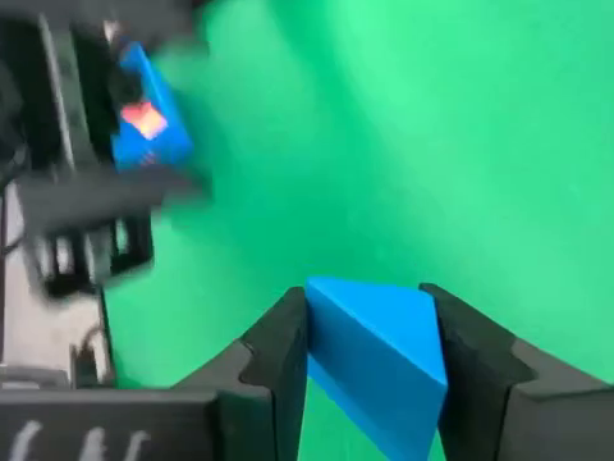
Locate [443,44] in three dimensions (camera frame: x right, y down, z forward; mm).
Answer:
(118, -161, 353)

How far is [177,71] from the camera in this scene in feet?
1.757

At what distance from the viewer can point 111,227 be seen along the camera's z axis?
19.0cm

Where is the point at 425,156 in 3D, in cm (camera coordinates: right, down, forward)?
(9.5, -5.9, 32.9)

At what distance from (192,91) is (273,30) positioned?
122 millimetres

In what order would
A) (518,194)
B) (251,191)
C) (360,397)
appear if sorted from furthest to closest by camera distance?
(251,191) > (518,194) > (360,397)

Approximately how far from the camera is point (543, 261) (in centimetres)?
26.5

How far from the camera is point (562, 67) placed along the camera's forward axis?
298 millimetres

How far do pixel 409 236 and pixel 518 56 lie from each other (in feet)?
0.539

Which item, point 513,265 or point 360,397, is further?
point 513,265

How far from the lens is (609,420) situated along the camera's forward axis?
0.136ft

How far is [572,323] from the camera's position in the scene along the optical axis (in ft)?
0.807

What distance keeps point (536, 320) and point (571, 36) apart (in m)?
0.214

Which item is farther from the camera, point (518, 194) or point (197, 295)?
point (197, 295)

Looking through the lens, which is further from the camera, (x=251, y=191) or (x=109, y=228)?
(x=251, y=191)

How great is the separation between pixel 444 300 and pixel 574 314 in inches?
8.12

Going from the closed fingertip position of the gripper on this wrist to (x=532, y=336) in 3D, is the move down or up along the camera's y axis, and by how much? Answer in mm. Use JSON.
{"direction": "down", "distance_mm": 47}

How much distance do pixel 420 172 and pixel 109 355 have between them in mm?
352

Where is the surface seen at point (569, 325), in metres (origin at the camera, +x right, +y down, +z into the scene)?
(0.161, 0.058, 0.246)

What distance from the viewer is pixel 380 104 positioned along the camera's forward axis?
365 millimetres

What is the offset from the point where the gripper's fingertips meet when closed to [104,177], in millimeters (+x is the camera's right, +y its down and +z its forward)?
(-92, -40, 54)

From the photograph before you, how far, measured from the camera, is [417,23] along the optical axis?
37.4 cm

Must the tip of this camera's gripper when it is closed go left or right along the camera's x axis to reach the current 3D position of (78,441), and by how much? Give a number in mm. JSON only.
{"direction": "left", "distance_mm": 33}

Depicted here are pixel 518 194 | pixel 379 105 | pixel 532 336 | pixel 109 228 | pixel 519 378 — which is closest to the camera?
pixel 519 378

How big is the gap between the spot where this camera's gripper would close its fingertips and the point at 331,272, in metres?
0.229

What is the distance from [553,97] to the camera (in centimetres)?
29.4

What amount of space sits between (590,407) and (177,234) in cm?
42.8
